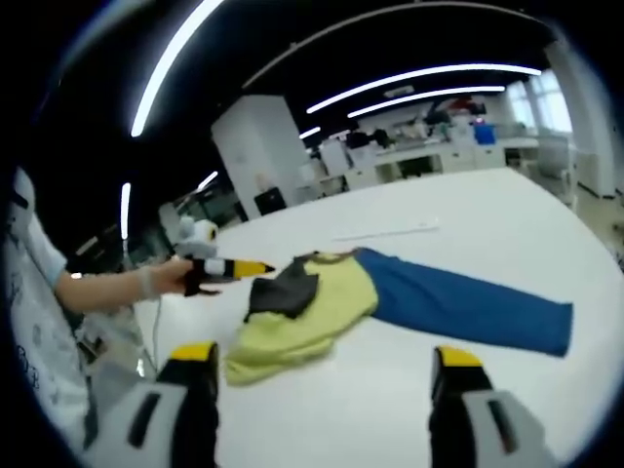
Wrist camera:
Can you tell how far the shirt at (322, 302) is from the camera? Tell me briefly.
Answer: Close to 35.6 cm.
Can you tell how far the point at (306, 247) is from the camera? Tell me briefly.
Answer: Close to 64.7 cm.
Can you tell how far the point at (364, 323) is from the camera? Tell me briefly.
Answer: Close to 28.9 cm.
Can you tell how far the point at (265, 331) is from the camera? Tell me briefly.
Answer: Close to 30.3 cm.
Can you tell how far the point at (364, 176) is from the camera? Tell me briefly.
Answer: Close to 229.8 cm.
Can you tell how far the point at (159, 232) is from the camera? Tell me briefly.
Answer: Close to 438.4 cm.
How far is the shirt at (322, 302) away from the point at (159, 232)? Tell me briefly.
Answer: I get 610.3 cm.
